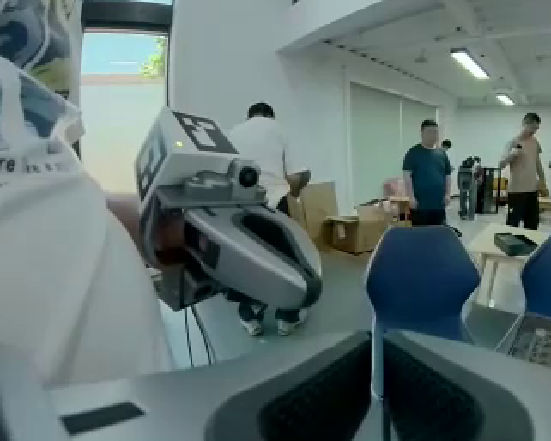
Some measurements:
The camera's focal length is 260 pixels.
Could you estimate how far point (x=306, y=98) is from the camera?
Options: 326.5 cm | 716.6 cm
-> 326.5 cm
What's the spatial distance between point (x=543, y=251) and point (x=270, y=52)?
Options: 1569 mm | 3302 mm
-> 3302 mm
